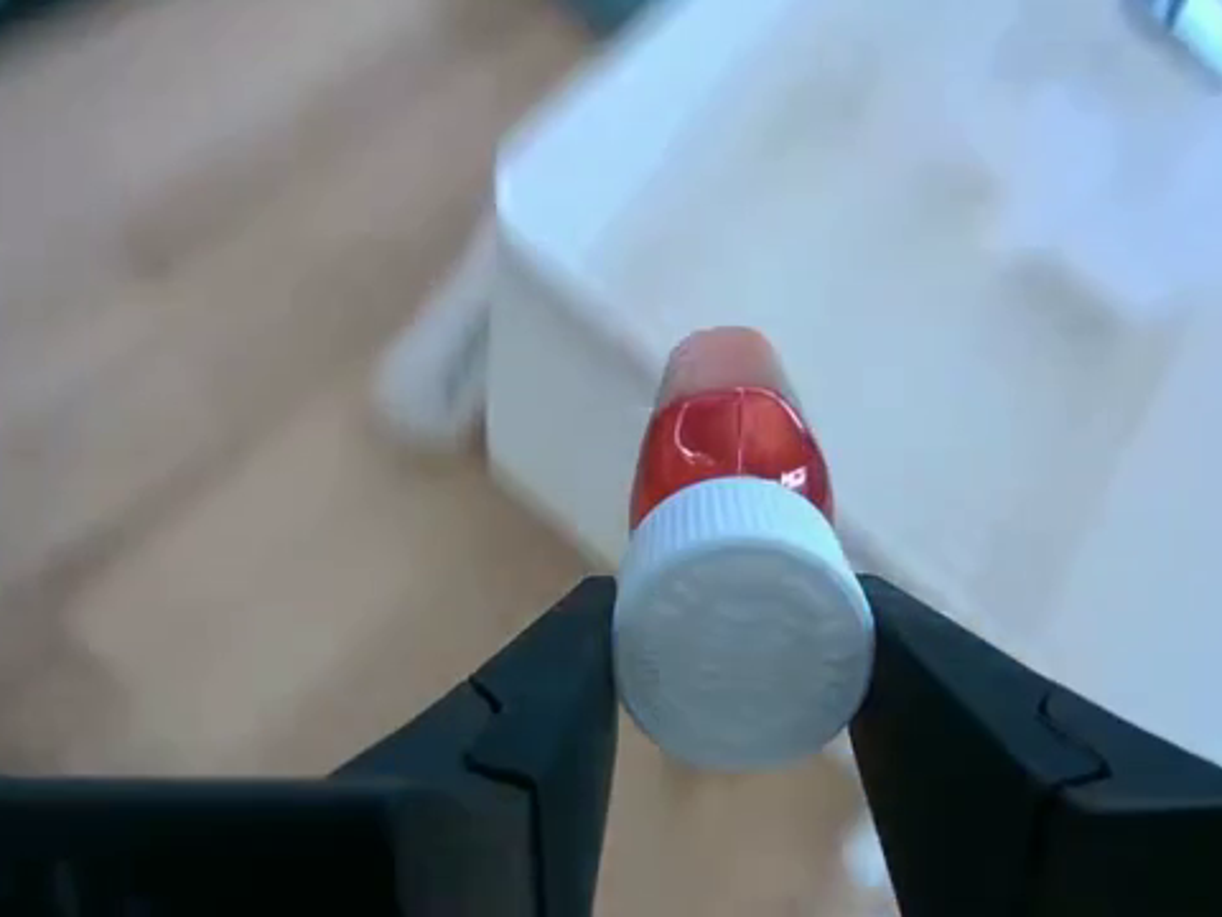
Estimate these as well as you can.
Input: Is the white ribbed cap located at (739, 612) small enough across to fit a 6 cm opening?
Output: yes
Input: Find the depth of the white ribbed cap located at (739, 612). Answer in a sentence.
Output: The camera is 8.8 cm from the white ribbed cap located at (739, 612).
